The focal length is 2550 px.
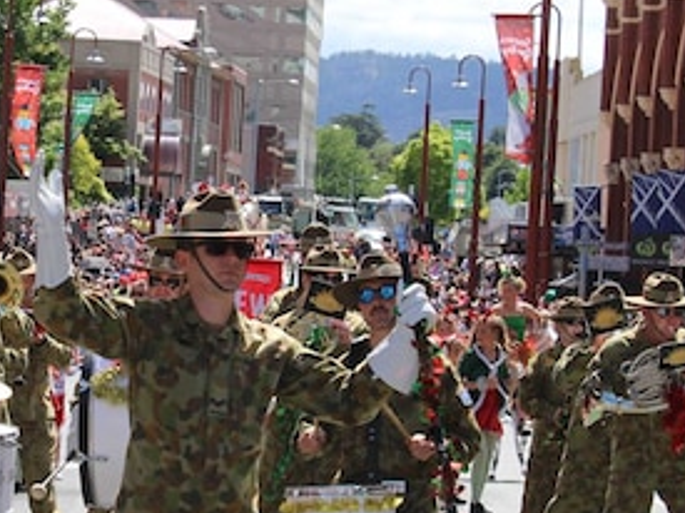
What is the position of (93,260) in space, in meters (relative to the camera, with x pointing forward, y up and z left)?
(47.63, -0.07, 4.65)

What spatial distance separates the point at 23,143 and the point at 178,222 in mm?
54181

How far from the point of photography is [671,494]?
568 inches

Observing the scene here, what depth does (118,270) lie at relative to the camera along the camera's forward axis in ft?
131

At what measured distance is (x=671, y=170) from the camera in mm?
57872

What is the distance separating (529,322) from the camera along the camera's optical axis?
2442cm

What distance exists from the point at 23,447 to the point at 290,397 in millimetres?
7577

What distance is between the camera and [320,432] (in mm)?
9521

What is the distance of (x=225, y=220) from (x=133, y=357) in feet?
1.68

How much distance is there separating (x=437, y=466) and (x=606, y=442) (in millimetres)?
4777

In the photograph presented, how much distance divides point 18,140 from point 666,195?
17.4m

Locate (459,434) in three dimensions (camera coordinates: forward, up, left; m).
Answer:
(10.92, -0.75, -0.49)

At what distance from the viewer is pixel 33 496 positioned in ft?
52.8

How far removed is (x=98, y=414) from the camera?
10.4 m

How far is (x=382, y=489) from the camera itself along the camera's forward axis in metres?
9.51

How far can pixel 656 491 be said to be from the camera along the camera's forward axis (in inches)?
589

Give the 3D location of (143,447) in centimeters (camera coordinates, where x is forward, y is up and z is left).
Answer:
(789, -59, 62)

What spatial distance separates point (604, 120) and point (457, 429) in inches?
2565

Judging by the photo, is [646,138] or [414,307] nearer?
[414,307]
